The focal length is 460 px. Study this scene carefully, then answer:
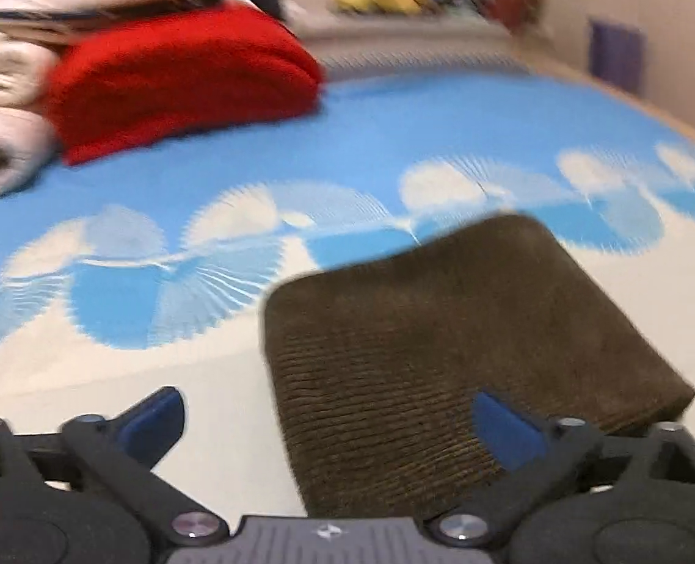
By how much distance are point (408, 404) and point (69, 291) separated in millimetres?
445

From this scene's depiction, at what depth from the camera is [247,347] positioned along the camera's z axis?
1.426 feet

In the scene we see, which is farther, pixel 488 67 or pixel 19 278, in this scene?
pixel 488 67

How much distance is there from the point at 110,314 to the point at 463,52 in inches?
56.66

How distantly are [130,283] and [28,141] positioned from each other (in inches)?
20.75

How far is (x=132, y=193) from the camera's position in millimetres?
696

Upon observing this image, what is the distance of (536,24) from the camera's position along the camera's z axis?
4.536 ft

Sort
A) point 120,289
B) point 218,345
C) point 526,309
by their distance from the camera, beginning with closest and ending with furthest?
point 526,309 < point 218,345 < point 120,289

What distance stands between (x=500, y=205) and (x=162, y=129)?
674mm

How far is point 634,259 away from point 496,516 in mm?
587

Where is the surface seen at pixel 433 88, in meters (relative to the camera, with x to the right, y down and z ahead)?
(0.226, -0.504, 1.099)

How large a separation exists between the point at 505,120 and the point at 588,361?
2.418 feet

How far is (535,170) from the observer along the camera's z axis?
0.724m

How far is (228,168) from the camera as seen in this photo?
75.6 centimetres

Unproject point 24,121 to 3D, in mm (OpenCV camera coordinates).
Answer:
(-665, -335, 723)

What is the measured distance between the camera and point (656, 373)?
1.028 ft

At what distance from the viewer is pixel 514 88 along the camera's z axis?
112.6 centimetres

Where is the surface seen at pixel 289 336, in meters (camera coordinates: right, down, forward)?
(-0.044, 0.041, 0.345)

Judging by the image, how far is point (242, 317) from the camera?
0.470m

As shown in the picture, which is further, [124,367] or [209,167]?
[209,167]

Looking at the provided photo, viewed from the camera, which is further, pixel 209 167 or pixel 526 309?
pixel 209 167

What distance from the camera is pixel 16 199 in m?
0.724

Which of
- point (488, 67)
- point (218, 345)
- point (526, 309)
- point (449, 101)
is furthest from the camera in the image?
point (488, 67)
